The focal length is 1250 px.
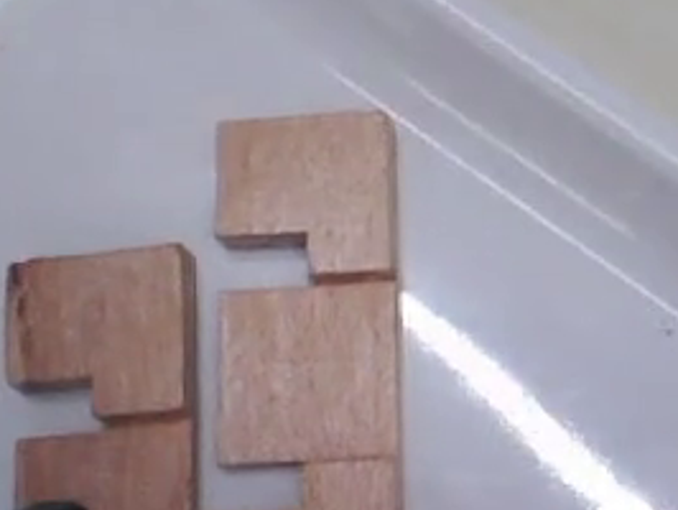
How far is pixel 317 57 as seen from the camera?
0.632ft

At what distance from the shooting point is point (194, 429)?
0.580 feet

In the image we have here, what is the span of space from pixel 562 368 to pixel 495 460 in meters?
0.02

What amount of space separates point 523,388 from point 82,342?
61 millimetres

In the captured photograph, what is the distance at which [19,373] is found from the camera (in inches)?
7.11

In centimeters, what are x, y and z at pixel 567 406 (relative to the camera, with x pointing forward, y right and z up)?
(17.0, 3.1, -2.1)

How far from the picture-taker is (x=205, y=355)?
182mm

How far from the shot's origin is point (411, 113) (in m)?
0.19

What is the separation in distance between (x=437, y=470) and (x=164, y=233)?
0.05 meters

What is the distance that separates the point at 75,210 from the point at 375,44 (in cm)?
5.0

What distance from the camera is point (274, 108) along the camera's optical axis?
191 millimetres

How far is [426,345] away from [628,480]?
3.4 cm

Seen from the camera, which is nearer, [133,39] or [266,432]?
[266,432]

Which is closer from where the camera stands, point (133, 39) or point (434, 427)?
point (434, 427)

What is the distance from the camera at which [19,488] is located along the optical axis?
177mm

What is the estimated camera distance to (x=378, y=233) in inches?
7.01

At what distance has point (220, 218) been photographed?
18.3 centimetres

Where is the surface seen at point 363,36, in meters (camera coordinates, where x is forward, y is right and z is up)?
(0.191, 0.004, 0.033)

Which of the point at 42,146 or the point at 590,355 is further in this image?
the point at 42,146

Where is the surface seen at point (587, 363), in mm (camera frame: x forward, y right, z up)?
(171, 34, -15)
